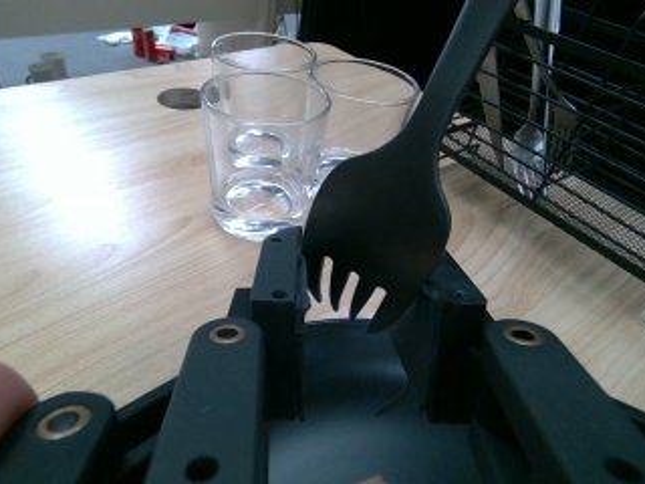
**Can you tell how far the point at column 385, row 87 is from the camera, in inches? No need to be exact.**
Close to 12 in.

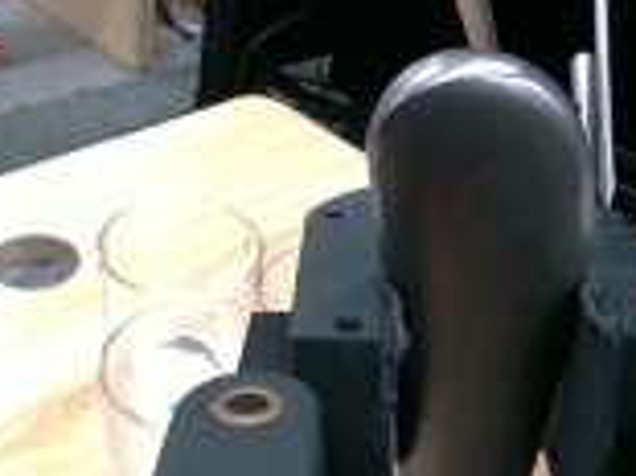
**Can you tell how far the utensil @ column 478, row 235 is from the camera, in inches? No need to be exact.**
Close to 3 in.

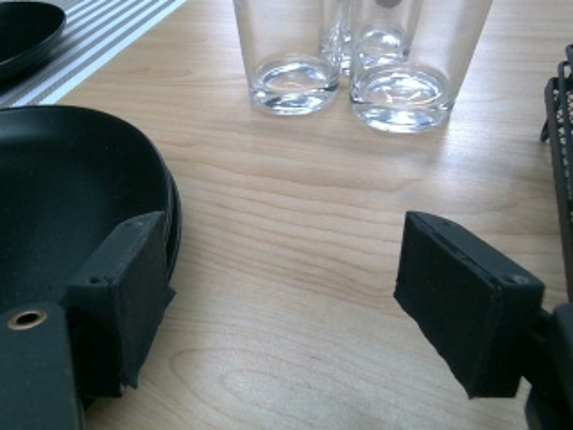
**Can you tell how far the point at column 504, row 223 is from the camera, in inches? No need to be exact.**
Close to 7 in.

